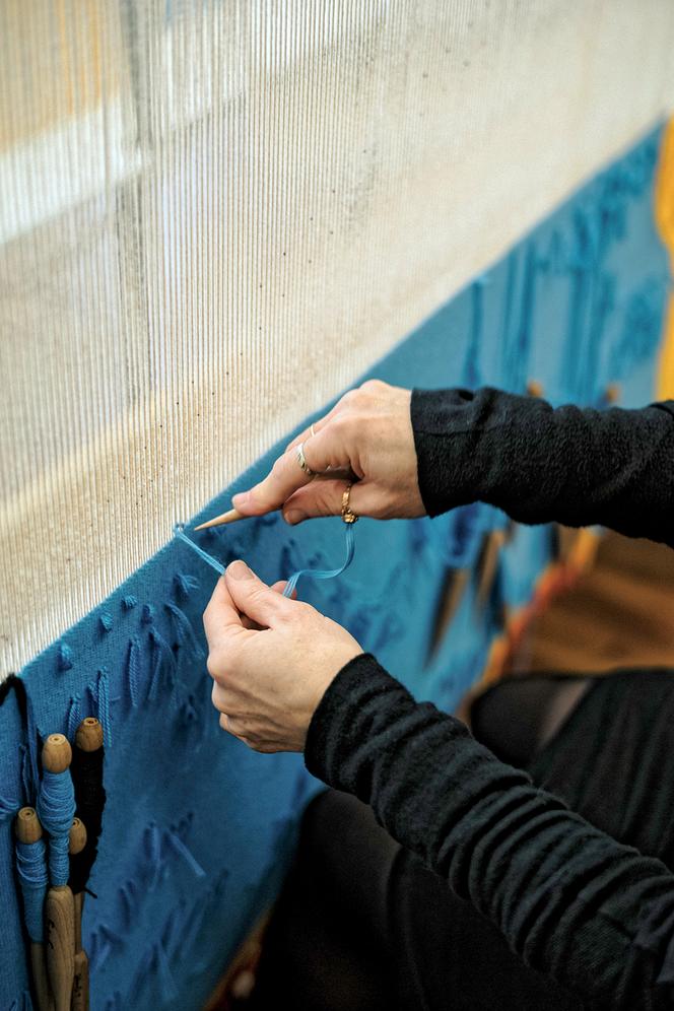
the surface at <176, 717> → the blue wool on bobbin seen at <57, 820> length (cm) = 15.9
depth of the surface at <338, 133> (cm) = 106.4
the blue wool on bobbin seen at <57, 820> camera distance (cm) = 93.5
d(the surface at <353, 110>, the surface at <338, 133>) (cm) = 2.3
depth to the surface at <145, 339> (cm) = 93.7
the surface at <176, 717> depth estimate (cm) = 107.9
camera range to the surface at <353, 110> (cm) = 107.4
